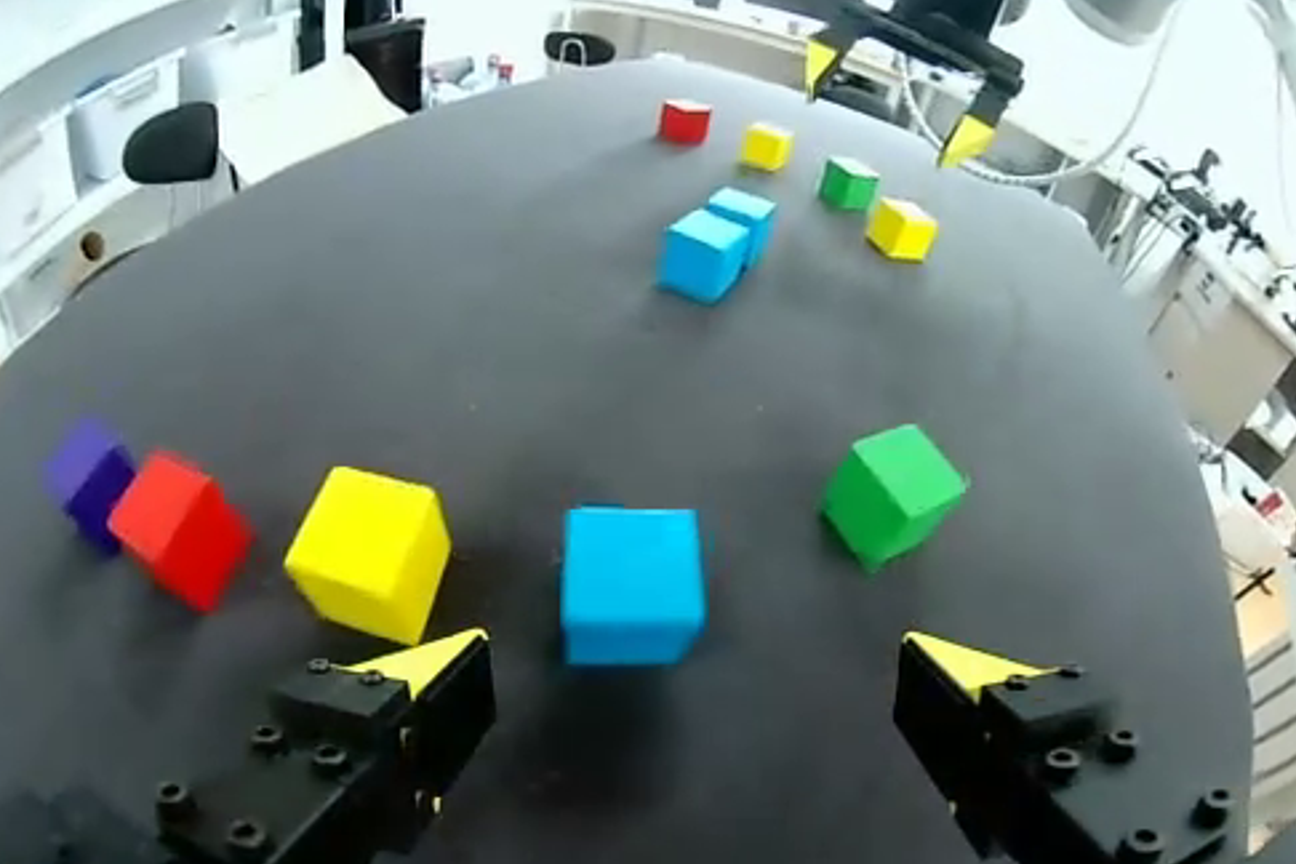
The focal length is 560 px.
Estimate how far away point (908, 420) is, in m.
0.226
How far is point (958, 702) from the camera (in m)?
0.074
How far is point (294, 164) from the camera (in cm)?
30.9
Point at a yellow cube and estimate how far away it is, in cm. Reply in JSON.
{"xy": [369, 548], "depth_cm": 11.2}
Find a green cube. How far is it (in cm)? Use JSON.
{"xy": [894, 489], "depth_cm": 15.5}
